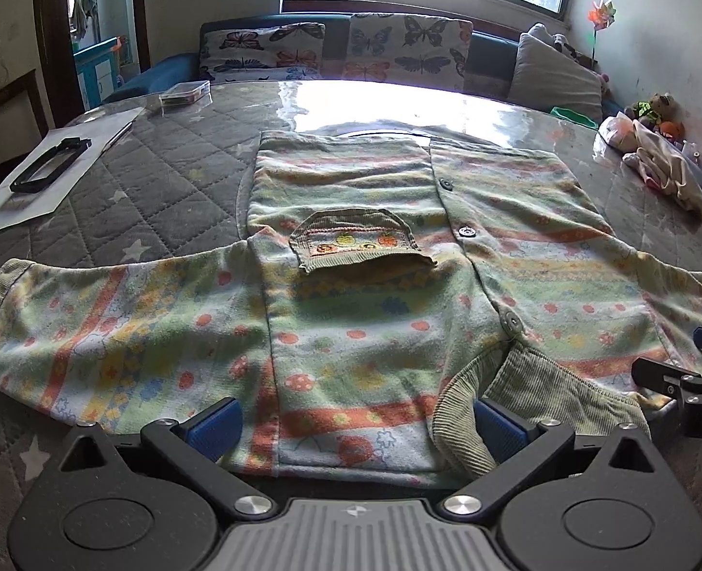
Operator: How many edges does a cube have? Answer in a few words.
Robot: Twelve edges
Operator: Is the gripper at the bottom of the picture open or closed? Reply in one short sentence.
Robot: The gripper is open.
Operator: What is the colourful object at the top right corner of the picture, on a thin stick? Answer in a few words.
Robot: A toy pinwheel
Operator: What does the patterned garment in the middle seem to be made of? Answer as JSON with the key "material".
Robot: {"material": "fabric"}
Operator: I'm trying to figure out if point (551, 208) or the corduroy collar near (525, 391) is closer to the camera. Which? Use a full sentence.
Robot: Weighing point (551, 208) against the corduroy collar near (525, 391) for camera distance, the nearer is the corduroy collar near (525, 391).
